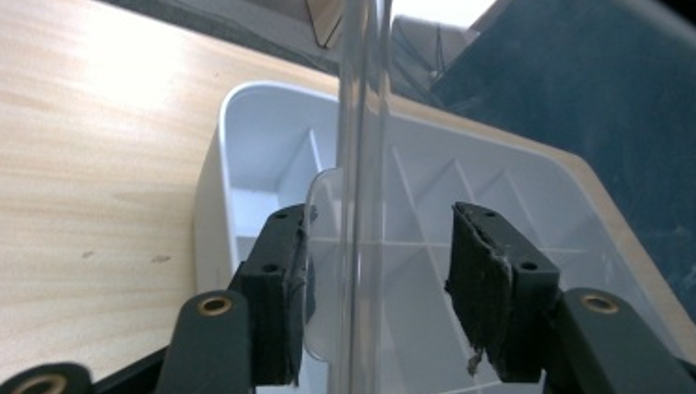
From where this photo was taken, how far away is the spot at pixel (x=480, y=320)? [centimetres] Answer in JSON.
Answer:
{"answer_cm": 8.3}
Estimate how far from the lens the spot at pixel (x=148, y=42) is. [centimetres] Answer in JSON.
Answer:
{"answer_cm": 29.8}
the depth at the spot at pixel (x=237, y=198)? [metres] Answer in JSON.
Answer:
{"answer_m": 0.256}
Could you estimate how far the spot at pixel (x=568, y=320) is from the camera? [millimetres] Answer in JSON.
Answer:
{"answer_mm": 63}
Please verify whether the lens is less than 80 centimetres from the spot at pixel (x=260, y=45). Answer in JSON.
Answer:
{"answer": false}
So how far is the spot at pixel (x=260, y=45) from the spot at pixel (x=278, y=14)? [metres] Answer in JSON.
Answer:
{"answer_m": 0.249}
